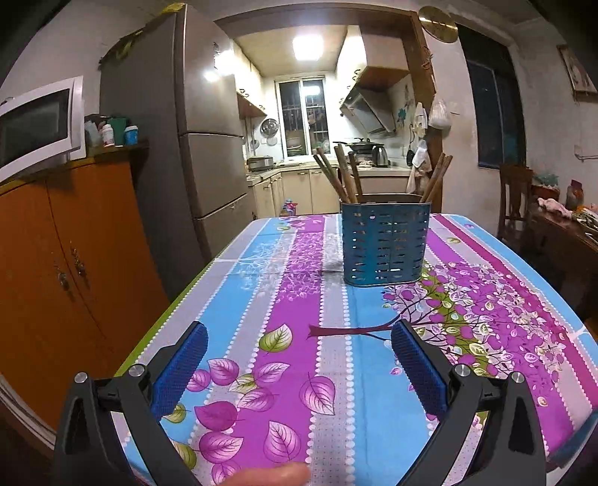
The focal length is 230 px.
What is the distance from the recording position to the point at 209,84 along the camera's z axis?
78.8 centimetres

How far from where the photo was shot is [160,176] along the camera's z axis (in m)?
0.793

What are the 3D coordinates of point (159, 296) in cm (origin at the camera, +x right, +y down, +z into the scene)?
(-61.7, 18.4, 87.7)

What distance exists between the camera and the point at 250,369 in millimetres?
246

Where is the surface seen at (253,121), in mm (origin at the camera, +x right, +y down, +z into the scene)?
(-680, -2038, 3055)

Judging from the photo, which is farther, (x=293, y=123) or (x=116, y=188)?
(x=293, y=123)

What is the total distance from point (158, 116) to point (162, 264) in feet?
2.213

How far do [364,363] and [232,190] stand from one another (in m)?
1.068

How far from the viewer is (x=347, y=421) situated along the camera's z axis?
173 mm

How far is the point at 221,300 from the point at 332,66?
354.5 centimetres

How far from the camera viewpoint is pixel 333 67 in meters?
2.504

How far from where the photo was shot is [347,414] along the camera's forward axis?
18.1cm

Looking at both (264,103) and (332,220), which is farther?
(264,103)

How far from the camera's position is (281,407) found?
0.196 metres

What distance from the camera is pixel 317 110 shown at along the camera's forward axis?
3.098 metres

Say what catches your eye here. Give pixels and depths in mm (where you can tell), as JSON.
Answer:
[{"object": "tall fridge", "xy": [194, 150], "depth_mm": 767}, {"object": "flowered tablecloth", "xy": [299, 318], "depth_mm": 323}, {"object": "blue perforated utensil holder", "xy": [385, 245], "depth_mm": 341}, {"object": "orange cabinet", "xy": [67, 262]}, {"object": "microwave", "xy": [37, 123]}]

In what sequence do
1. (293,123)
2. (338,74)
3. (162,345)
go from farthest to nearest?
(293,123)
(338,74)
(162,345)

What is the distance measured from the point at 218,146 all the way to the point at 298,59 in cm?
243.2
